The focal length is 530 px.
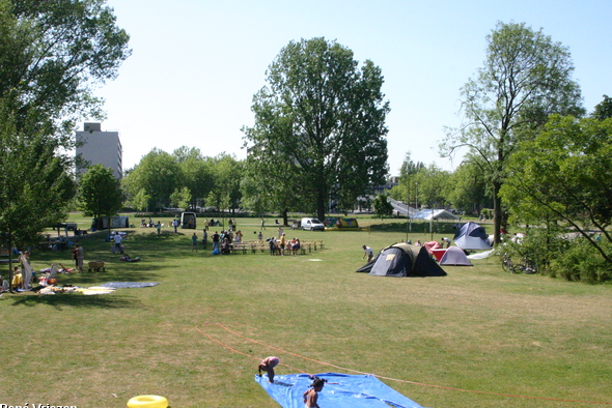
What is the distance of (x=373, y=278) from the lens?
24100 millimetres

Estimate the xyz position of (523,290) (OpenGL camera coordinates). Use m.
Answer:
(8.68, -3.46, -20.94)

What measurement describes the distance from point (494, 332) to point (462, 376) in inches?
153

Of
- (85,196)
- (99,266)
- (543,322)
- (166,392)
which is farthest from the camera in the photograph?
(85,196)

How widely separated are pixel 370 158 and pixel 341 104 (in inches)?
311

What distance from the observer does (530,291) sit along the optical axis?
20.7m

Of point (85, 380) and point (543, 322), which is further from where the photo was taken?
point (543, 322)

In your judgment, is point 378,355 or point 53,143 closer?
point 378,355

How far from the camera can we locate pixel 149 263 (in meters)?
29.0

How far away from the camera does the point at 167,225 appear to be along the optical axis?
75.7 metres

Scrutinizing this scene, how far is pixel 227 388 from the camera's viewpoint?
9.06 m

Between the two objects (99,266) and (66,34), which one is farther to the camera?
(66,34)

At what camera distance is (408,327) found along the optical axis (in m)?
13.9

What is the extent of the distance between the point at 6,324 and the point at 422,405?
1059 centimetres

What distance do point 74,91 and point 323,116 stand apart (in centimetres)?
3367

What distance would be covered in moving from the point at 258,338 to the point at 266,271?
1319cm

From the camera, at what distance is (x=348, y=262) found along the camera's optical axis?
3021 centimetres

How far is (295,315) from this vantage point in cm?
1531

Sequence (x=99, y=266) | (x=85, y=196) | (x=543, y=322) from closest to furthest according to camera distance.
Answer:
(x=543, y=322)
(x=99, y=266)
(x=85, y=196)

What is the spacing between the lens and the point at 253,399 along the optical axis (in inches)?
339

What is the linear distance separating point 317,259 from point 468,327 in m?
18.3

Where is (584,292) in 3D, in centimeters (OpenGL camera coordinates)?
(1080, -344, -2032)

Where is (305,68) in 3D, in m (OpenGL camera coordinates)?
(-0.06, 16.41, -63.90)
